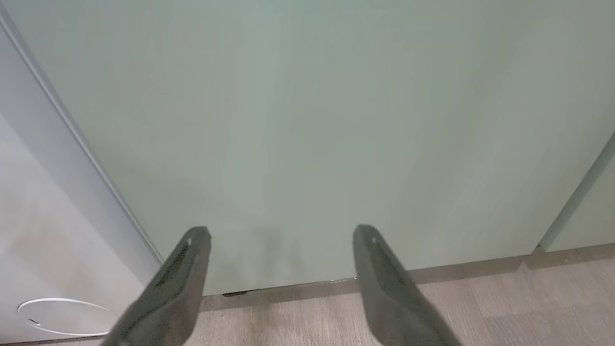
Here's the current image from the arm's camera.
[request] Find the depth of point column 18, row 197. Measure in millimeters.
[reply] Around 262 millimetres
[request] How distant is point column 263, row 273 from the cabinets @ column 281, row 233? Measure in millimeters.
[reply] Around 76 millimetres
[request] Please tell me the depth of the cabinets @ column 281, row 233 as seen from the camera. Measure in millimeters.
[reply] Around 356 millimetres
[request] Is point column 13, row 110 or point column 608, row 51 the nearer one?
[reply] Point column 13, row 110
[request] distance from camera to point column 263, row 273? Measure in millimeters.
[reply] Around 403 millimetres
